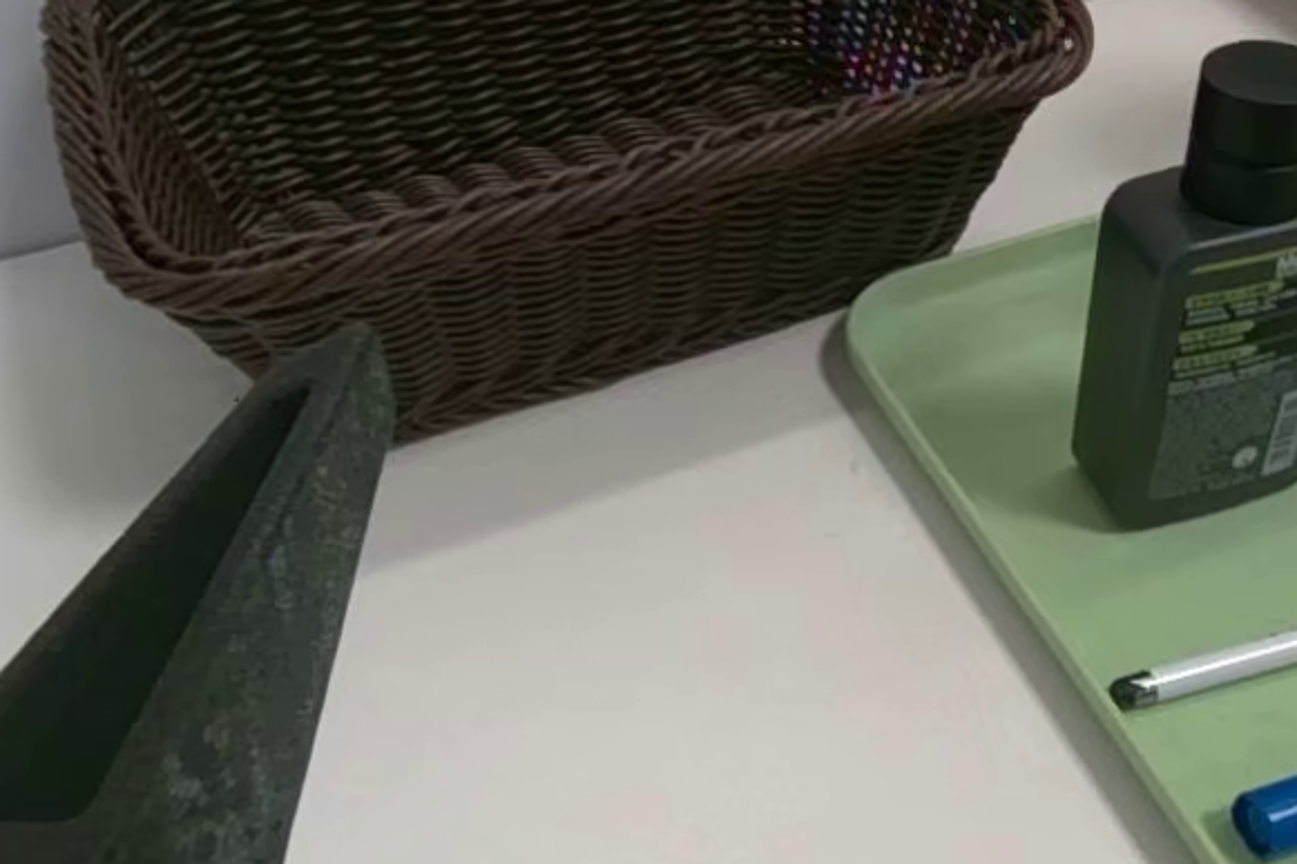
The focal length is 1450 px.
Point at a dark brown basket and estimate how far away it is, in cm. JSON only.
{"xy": [548, 114], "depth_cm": 55.6}
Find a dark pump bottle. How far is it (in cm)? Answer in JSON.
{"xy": [1231, 233], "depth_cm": 34.9}
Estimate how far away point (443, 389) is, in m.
0.44
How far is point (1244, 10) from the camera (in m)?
0.65
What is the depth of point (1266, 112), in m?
0.33
